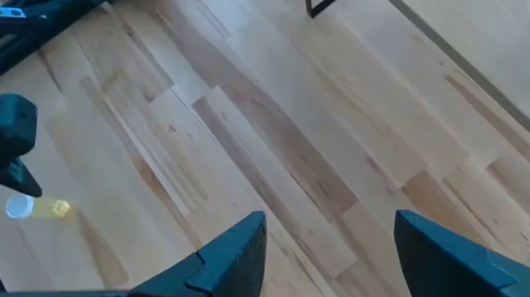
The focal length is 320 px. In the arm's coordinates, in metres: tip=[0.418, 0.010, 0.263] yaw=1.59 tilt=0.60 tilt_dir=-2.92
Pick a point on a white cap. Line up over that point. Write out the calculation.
White cap: at (19, 206)
Going straight down, the gripper lands at: (346, 237)
Gap right in the image ≈ -0.345 m
Gap up in the image ≈ 0.031 m
Image right, in the arm's axes = (cos(yaw), sin(yaw)) = (cos(1.59), sin(1.59)) = (-0.019, 1.000)
Image up, in the arm's axes = (-sin(yaw), cos(yaw)) = (-1.000, -0.019)
Move = gap right · image right + gap up · image up = -0.345 · (-0.019, 1.000) + 0.031 · (-1.000, -0.019) = (-0.024, -0.346) m
Goal = tip + move = (0.418, 0.010) + (-0.024, -0.346) = (0.394, -0.336) m
Distance to move = √((-0.024)² + (-0.346)²) = 0.347 m
Lined up before the move (within 0.02 m)? 0.347 ≥ 0.02, so no
